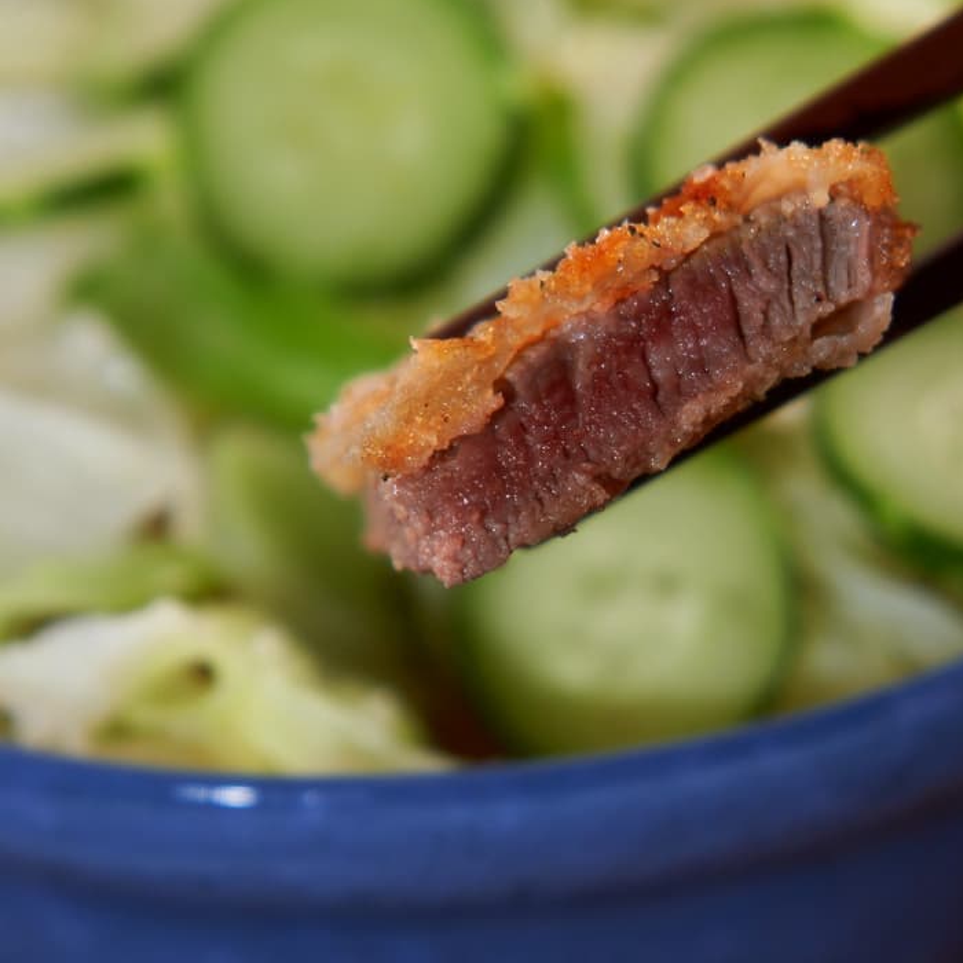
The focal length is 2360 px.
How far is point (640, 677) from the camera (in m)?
0.271
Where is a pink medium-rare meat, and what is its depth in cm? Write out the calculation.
Pixel: (621, 356)
Opposite edges: (369, 509), (893, 196)
Span in the image = sqrt((893 - 369)**2 + (509 - 196)**2) = 610 px
True span ~ 5.3 cm
Distance from the camera = focal length * true span / span in the image = 2360 * 5.3 / 610 = 20.5 cm
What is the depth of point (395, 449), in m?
0.201
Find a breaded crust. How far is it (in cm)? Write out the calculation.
Pixel: (566, 293)
Opposite edges: (314, 454), (871, 149)
Span in the image = sqrt((871 - 314)**2 + (454 - 149)**2) = 635 px
True span ~ 5.5 cm
Distance from the camera = focal length * true span / span in the image = 2360 * 5.5 / 635 = 20.4 cm
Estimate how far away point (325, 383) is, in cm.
29.7
